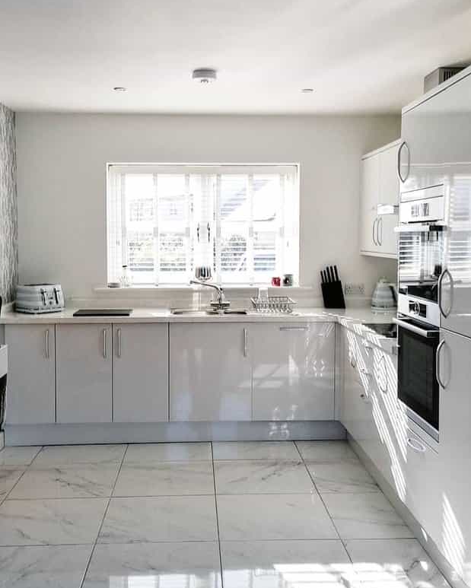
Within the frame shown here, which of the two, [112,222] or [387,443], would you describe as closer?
[387,443]

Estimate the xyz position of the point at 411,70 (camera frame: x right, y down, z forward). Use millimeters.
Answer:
(1025, -1306, 3595)

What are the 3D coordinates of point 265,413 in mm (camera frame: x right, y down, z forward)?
(211, 853, 4444)

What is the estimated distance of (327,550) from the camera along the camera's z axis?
2.95 metres

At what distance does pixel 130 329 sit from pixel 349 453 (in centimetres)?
174

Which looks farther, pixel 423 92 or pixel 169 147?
pixel 169 147

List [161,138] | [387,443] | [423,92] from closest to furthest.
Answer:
[387,443]
[423,92]
[161,138]

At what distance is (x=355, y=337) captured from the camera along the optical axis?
4.03 m

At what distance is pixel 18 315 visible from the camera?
4.37 m

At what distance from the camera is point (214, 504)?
343 centimetres

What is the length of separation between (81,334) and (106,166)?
1427 mm

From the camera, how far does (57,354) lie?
168 inches

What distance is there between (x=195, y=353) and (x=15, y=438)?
1.42 metres

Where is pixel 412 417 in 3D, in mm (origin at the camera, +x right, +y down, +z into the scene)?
(816, 567, 2880)

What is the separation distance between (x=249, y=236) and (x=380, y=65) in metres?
1.92

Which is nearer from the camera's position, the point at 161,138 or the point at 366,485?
the point at 366,485

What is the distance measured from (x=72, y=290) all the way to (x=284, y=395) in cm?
188

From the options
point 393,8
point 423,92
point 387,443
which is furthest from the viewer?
point 423,92

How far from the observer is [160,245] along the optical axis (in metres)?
5.01

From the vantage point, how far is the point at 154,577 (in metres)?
2.68

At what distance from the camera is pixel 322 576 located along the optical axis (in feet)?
8.93

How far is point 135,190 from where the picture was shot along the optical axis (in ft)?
16.4

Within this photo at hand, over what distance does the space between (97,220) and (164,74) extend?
1610 mm
